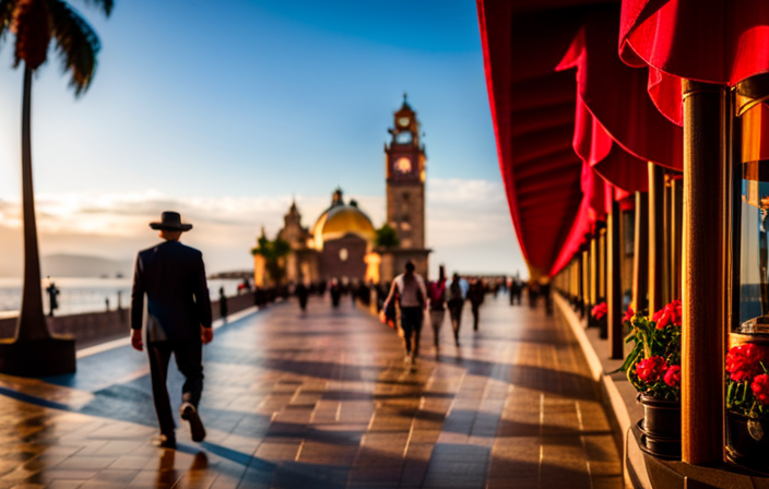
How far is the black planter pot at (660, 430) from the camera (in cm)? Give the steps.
Endpoints: (660, 399), (660, 456)
True span ≈ 26.6 cm
Apparent span = 456 − 399 = 57 px
Focal length ≈ 820 px
Distance from the camera = focal length × true span ÷ apparent span = 820 × 26.6 ÷ 57 = 382.7 cm
